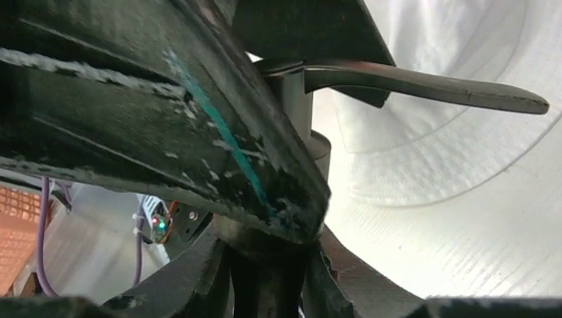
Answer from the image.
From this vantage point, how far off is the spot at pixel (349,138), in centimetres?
I'd say 32.8 centimetres.
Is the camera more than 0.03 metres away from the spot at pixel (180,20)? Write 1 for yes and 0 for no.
1
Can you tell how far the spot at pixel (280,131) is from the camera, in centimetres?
7.9 centimetres, roughly.
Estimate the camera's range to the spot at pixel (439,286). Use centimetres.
It's about 30.8 centimetres away.
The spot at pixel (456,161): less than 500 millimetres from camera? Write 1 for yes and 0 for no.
1
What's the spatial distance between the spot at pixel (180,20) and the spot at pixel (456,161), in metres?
Around 0.292 metres, point to point.
